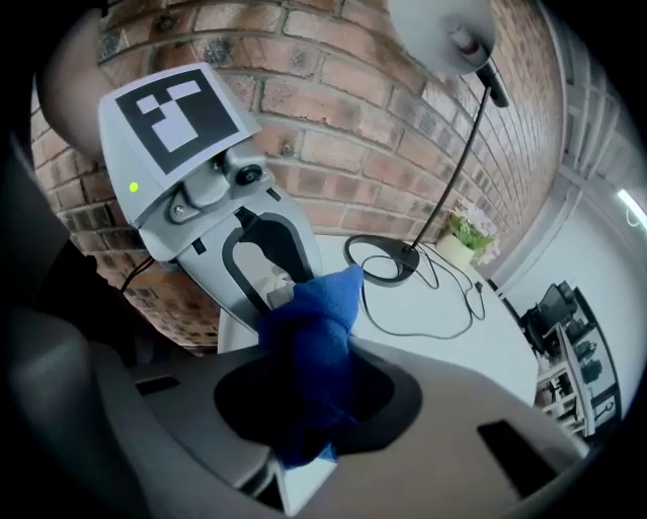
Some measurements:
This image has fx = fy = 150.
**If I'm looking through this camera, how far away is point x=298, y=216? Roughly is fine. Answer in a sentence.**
The depth is 0.13 metres.

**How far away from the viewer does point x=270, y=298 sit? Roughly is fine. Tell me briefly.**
Around 0.14 metres.

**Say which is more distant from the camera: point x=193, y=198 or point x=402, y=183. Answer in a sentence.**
Point x=402, y=183 sits farther back.

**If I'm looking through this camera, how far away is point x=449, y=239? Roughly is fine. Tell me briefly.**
0.43 metres, roughly.

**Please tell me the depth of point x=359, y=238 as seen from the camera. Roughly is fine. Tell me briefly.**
Depth: 0.34 metres.

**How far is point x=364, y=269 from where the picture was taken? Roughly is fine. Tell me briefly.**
0.28 metres, roughly.

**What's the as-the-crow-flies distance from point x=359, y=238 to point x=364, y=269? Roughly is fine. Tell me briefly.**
About 0.09 metres apart.

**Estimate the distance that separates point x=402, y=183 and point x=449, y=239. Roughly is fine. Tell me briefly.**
About 0.29 metres apart.

